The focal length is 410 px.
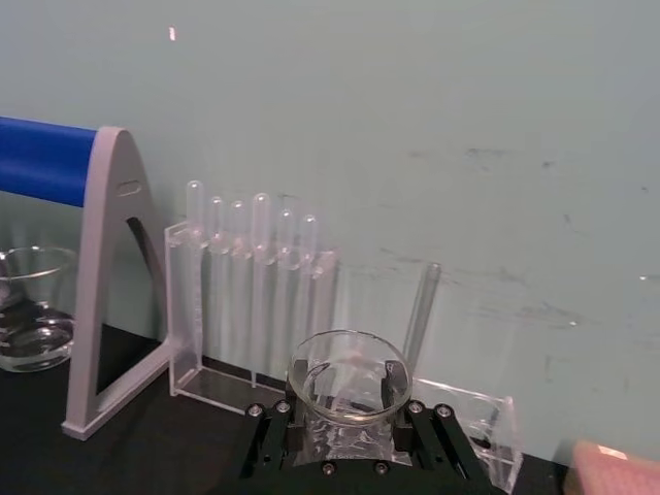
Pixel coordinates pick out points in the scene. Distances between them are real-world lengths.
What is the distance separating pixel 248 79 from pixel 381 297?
0.800ft

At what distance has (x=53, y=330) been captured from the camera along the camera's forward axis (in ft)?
1.471

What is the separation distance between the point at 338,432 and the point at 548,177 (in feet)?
0.922

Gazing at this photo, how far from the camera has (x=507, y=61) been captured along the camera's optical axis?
12.12 inches

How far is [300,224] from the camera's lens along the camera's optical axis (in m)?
0.355

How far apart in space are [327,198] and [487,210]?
0.472 feet

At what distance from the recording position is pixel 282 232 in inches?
14.29

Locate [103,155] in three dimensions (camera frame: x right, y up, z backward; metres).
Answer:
(-0.187, 0.077, -0.336)

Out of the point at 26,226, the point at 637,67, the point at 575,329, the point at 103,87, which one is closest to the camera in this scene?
the point at 637,67

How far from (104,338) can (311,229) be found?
35.1 cm

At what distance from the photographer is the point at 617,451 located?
13.72 inches

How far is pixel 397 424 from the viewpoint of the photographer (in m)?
0.138

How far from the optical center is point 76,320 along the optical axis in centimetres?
35.6

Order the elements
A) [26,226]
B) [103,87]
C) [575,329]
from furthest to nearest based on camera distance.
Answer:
[26,226] > [103,87] > [575,329]

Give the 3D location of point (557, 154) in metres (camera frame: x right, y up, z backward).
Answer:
(0.180, 0.074, -0.316)

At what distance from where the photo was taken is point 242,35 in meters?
0.368

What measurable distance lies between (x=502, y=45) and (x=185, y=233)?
312 mm

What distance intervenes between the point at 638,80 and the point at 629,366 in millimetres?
234

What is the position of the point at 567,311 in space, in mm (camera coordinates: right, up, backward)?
(209, -56, -350)

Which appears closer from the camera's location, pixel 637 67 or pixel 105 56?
pixel 637 67

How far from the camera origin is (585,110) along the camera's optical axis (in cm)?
30.2

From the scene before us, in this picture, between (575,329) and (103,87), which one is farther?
(103,87)
